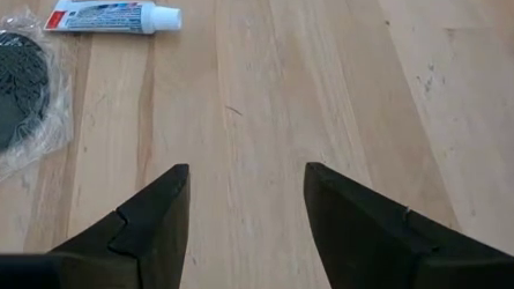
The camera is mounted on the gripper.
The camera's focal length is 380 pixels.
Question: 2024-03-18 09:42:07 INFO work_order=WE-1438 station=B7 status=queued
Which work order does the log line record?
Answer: The log line records work order WE-1438.

Question: To aim at the thin white tube seen at (113,19), where should the TCP go, across and up or down, in centimeters? No need to be exact.
Answer: left: 8, up: 2

Question: how far till the fingertips are even with the thin white tube seen at (113,19)
Use centimeters. No need to be exact. Number only.
Answer: 19

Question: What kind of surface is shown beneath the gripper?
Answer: A light wooden surface

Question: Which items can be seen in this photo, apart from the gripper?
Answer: A tube and a black round item in clear plastic

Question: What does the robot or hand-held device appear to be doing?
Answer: Possibly reaching toward items, with its gripper open and empty

